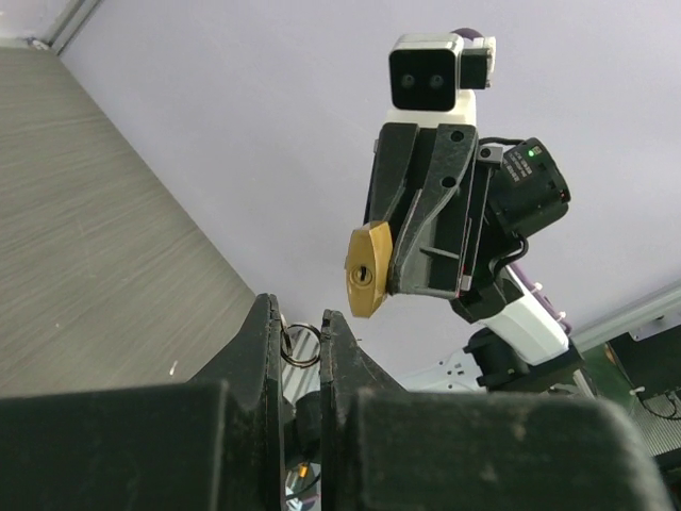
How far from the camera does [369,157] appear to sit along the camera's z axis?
819 mm

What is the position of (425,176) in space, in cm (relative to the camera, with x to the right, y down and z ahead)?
(4.8, -4.6, 26.8)

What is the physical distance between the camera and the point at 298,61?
782 millimetres

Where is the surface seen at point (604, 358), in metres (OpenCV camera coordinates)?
(0.545, 0.212, 0.972)

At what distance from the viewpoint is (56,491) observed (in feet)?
0.099

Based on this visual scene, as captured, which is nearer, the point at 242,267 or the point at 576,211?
the point at 576,211

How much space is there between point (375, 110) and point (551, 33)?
0.288 metres

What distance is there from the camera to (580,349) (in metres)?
0.860

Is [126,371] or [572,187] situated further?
[572,187]

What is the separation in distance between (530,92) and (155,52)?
0.649 m

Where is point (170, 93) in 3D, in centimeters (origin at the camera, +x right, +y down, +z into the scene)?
(-31.5, -30.1, 83.4)

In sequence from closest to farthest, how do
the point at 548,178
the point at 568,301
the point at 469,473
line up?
the point at 469,473 → the point at 548,178 → the point at 568,301

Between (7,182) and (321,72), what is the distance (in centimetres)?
50.3

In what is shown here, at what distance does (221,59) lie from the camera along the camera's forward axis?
799 mm

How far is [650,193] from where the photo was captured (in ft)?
2.525

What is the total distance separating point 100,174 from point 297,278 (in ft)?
1.329

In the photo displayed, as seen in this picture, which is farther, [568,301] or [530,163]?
[568,301]

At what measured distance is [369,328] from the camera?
3.100 feet

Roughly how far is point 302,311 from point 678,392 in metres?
0.748

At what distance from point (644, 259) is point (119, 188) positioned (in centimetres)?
89.9

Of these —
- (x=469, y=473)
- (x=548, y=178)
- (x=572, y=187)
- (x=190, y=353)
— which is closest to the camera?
(x=469, y=473)

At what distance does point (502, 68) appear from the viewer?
74.0cm

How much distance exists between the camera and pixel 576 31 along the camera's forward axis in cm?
70.6
